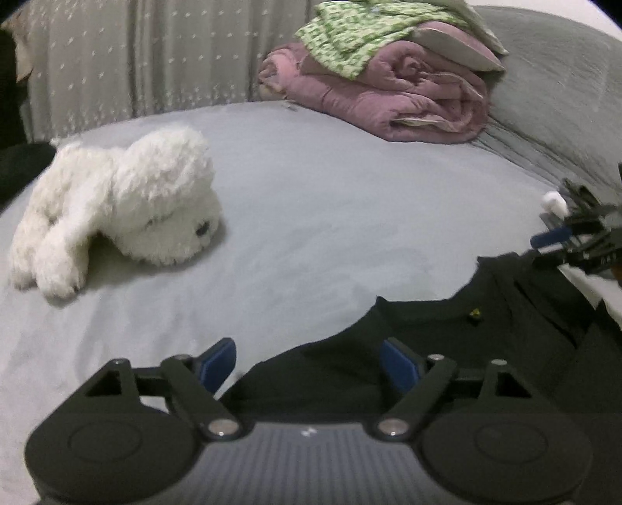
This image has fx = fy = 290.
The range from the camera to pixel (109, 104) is 136.6 cm.
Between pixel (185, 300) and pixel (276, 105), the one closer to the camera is pixel (185, 300).
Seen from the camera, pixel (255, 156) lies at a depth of 48.7 cm.
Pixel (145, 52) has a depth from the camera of 124.4 cm.
